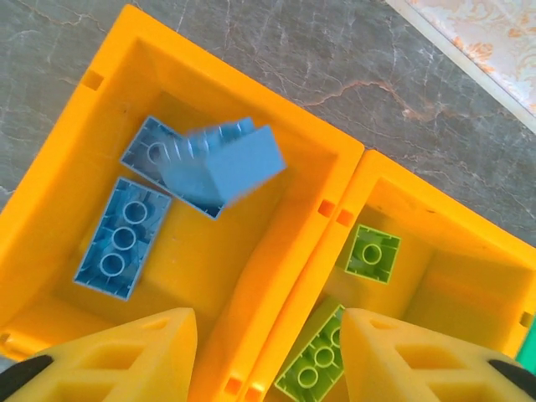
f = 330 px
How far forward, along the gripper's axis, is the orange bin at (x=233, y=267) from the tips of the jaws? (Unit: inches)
Approximately 4.2 inches.
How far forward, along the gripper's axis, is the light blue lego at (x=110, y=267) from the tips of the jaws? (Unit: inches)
Approximately 3.1 inches.
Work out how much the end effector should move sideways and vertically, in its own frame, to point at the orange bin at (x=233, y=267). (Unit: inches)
Aligning the claw with the orange bin at (x=233, y=267) in the tool frame takes 0.9 inches to the left and 2.4 inches down.
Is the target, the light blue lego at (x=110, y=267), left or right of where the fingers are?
I'm going with left.
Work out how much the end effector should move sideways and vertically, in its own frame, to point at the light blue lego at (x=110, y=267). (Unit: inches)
It's 3.5 inches to the left and 1.6 inches down.
